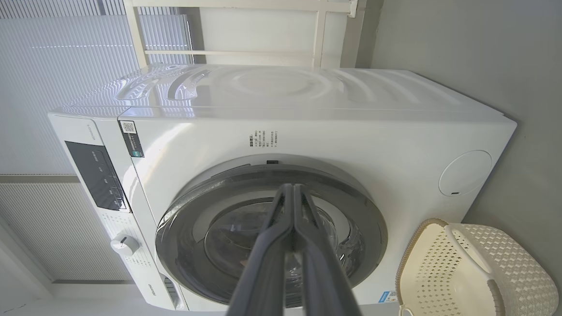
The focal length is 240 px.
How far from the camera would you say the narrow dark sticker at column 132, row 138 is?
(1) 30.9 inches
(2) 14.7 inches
2
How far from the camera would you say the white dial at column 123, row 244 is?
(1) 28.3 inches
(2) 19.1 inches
2
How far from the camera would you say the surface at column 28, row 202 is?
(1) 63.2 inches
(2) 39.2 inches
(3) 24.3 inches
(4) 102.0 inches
1
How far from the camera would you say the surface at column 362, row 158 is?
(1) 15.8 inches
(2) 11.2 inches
1
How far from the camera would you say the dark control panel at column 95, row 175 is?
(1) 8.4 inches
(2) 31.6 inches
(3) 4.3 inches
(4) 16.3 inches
4
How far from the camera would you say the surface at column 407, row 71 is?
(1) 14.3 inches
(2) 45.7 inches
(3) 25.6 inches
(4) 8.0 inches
3
